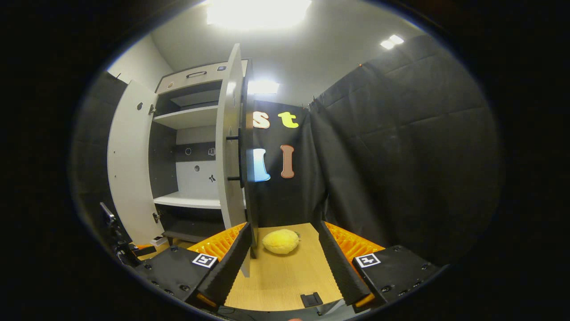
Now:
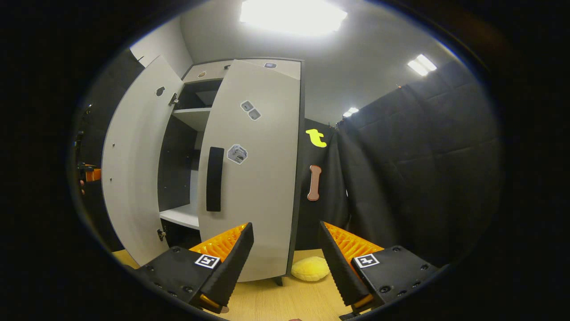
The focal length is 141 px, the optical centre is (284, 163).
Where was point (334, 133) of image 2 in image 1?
[307, 114]
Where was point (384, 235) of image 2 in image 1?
[358, 208]
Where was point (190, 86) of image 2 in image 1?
[164, 95]
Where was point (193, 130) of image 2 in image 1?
[173, 130]
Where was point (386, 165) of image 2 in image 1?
[353, 139]
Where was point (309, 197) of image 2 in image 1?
[283, 175]
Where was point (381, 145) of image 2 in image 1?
[347, 120]
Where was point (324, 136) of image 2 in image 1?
[297, 117]
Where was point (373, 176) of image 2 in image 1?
[343, 151]
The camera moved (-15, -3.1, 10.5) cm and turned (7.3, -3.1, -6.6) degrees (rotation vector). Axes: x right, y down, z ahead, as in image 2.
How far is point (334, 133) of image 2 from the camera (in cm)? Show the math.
Same point in image 1: (307, 114)
Lens distortion: too large to triangulate
Estimated depth: about 143.0 cm
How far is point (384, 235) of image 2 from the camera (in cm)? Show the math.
Same point in image 1: (358, 208)
Lens distortion: too large to triangulate
Estimated depth: about 66.8 cm
